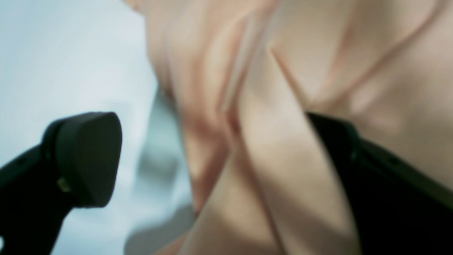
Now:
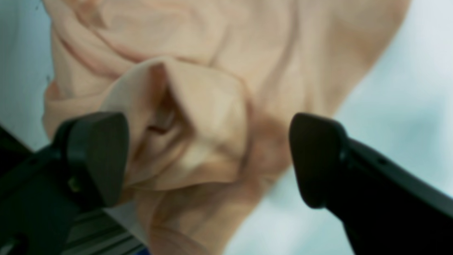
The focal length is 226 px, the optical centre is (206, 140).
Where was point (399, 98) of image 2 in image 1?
out of view
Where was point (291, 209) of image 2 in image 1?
out of view
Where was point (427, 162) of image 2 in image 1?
out of view
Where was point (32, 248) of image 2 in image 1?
on the gripper
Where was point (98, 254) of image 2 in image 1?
out of view
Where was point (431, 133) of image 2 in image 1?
out of view
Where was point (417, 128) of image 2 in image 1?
out of view
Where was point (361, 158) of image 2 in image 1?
on the gripper
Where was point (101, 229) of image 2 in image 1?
out of view
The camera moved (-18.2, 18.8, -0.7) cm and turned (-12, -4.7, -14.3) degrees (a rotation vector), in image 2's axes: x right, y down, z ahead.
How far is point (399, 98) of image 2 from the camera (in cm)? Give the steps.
Match in image 1: out of view, so can't triangulate
Depth ≈ 16.6 cm
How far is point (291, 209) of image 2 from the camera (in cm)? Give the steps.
Match in image 1: out of view, so can't triangulate
Depth ≈ 18.7 cm
